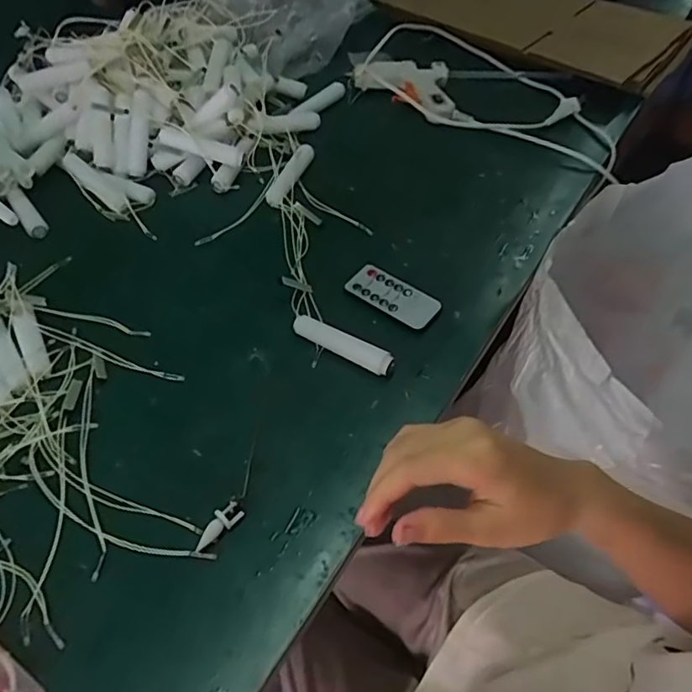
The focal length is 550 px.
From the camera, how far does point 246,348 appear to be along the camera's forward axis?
461 millimetres

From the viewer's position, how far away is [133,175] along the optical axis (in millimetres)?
613

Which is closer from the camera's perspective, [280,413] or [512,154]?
[280,413]

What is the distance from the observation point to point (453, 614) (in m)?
0.560

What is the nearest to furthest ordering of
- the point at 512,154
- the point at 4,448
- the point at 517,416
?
the point at 4,448
the point at 517,416
the point at 512,154

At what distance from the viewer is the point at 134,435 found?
421mm

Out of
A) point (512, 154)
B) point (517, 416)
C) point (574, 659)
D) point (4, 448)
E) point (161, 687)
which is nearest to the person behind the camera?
point (161, 687)

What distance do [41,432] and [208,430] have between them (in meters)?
0.123

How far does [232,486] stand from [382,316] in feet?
0.629

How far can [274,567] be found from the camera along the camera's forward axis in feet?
1.176

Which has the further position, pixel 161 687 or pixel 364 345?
pixel 364 345

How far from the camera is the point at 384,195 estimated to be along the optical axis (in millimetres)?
578

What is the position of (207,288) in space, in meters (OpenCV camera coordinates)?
(-0.127, -0.053, 0.504)

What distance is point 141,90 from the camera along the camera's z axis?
2.008 ft

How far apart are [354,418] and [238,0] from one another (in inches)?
27.09

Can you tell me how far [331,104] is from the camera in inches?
28.22

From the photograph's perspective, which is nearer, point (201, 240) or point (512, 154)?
point (201, 240)

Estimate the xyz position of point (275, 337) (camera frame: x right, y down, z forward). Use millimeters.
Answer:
(-60, -7, 465)

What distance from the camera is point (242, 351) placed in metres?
0.461

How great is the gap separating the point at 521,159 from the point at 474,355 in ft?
0.940

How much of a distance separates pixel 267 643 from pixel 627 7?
1028 mm

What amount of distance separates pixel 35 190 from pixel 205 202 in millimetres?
184

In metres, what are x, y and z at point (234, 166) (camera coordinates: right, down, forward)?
(-0.119, -0.191, 0.587)
